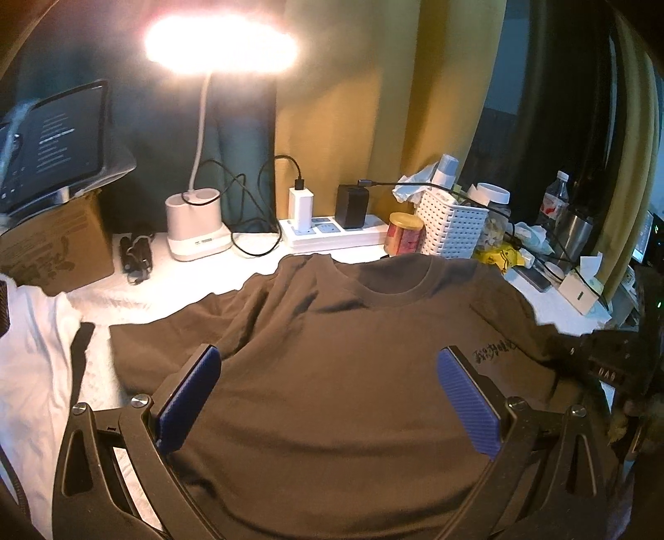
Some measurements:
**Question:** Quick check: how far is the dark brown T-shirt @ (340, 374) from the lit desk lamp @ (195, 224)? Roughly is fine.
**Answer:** Around 298 millimetres, point to point.

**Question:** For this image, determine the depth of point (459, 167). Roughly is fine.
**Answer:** I'd say 369 millimetres.

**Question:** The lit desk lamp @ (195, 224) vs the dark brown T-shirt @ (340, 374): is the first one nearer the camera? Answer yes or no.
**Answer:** no

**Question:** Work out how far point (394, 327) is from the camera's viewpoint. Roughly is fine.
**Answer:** The camera is 277 millimetres from point (394, 327).

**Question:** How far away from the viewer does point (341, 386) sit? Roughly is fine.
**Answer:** Point (341, 386) sits about 211 millimetres away.

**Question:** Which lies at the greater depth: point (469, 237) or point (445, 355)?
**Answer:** Point (469, 237) is further.

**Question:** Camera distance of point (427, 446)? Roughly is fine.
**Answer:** 168 millimetres or so.

